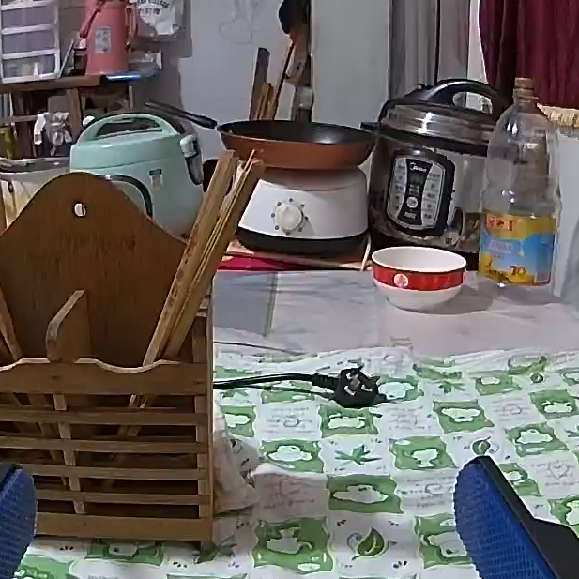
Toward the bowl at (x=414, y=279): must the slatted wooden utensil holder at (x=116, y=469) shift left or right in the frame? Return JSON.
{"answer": "right"}

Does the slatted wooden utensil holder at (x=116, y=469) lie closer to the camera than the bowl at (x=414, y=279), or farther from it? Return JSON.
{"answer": "closer"}

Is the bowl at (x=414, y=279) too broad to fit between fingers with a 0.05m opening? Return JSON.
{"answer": true}

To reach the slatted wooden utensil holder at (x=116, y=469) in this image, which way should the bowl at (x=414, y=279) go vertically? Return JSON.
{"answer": "down"}

